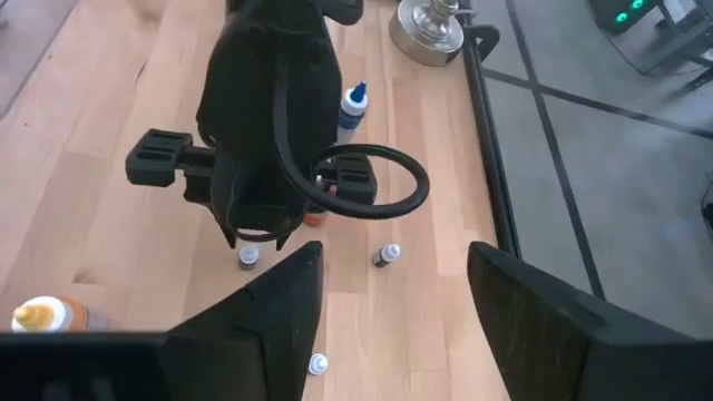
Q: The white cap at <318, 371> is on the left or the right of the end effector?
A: left
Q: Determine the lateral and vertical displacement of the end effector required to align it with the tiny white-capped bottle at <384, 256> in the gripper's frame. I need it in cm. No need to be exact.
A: Go 2 centimeters right and 15 centimeters down.
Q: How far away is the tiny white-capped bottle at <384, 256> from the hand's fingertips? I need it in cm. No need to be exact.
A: The gap is 30 centimeters.
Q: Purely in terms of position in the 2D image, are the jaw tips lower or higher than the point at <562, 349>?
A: The jaw tips are higher in the 2D image.
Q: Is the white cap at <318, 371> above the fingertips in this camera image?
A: No.
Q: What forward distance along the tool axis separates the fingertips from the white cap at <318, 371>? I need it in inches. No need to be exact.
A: Something like 6 inches.
